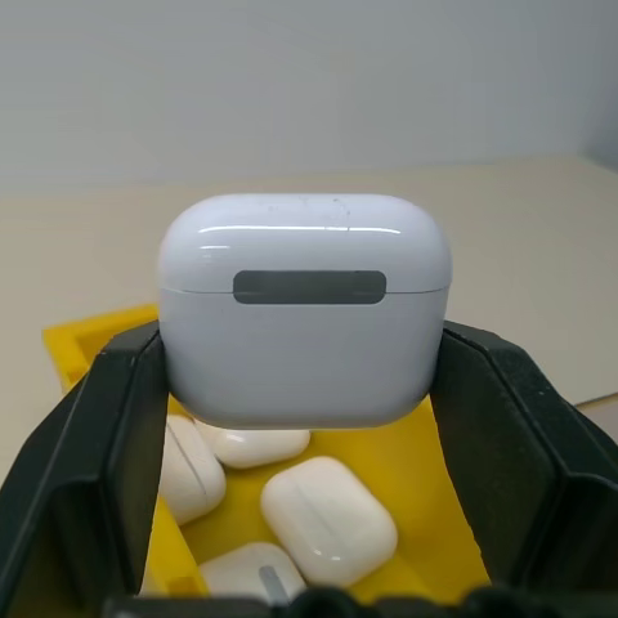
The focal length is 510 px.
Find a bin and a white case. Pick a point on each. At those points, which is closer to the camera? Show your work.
Bin: at (502, 488), depth ≈ 6.8 cm
White case: at (334, 528), depth ≈ 19.7 cm
Comparison: 6.8 < 19.7
Answer: bin
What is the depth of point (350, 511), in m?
0.203
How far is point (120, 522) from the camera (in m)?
0.064
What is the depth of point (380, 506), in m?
0.211
